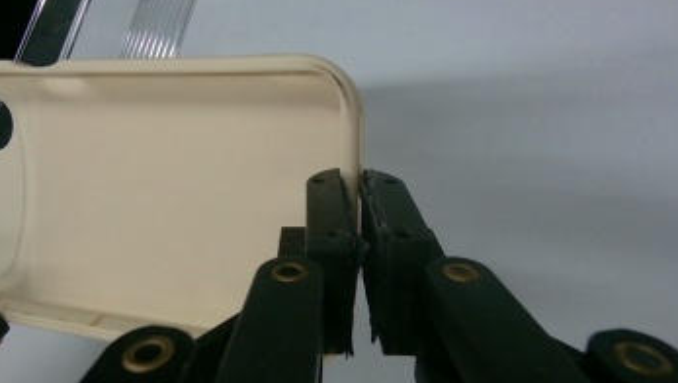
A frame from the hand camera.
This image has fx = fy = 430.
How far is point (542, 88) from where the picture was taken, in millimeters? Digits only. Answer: 166
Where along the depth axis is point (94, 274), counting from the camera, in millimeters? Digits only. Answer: 127
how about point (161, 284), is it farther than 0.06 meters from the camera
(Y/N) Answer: Y
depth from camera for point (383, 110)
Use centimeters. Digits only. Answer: 20.3
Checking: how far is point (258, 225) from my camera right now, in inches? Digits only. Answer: 4.4
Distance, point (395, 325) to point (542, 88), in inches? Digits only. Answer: 5.1
